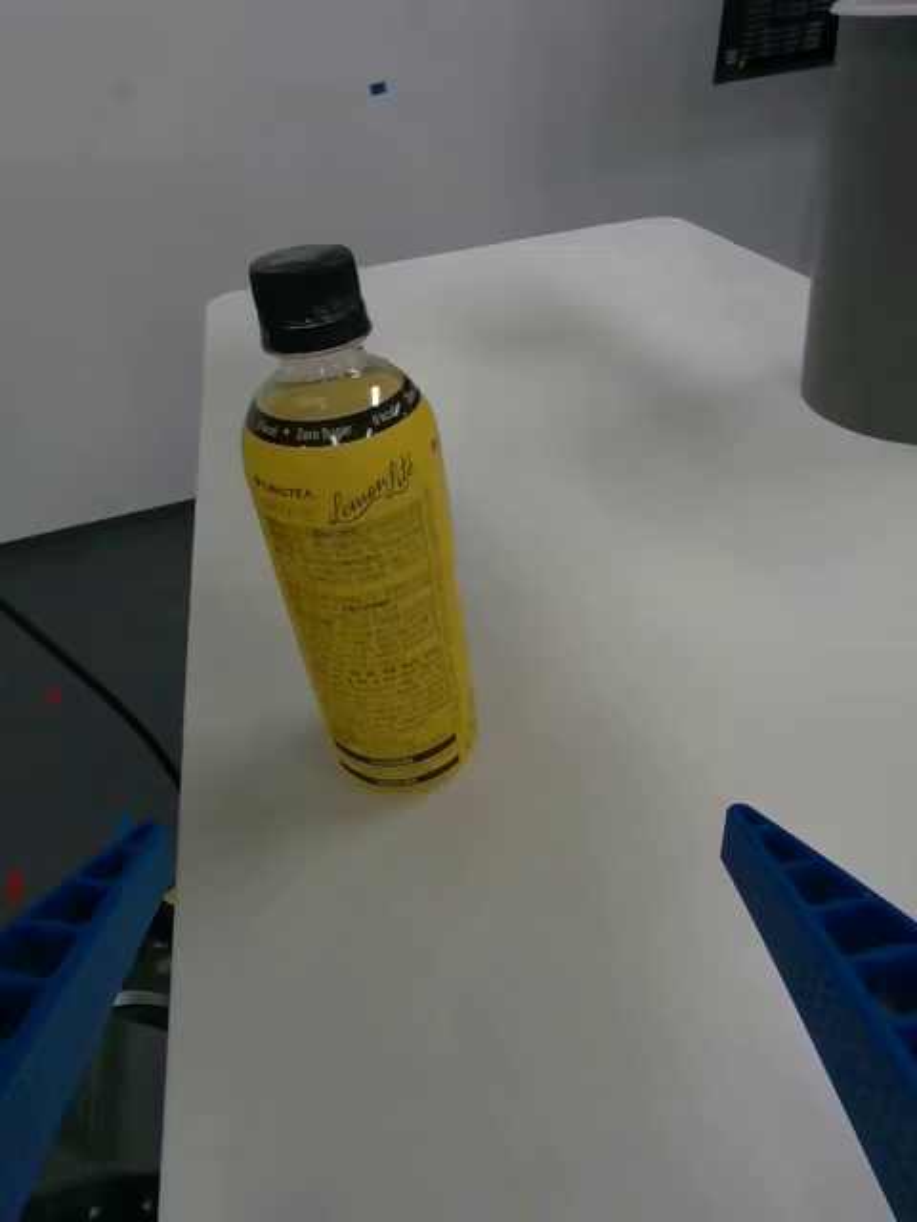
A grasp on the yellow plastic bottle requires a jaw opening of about 5.9cm.
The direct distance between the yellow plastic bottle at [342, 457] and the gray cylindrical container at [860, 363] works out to 41.3cm.
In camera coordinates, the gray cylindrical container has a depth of 47.9cm.
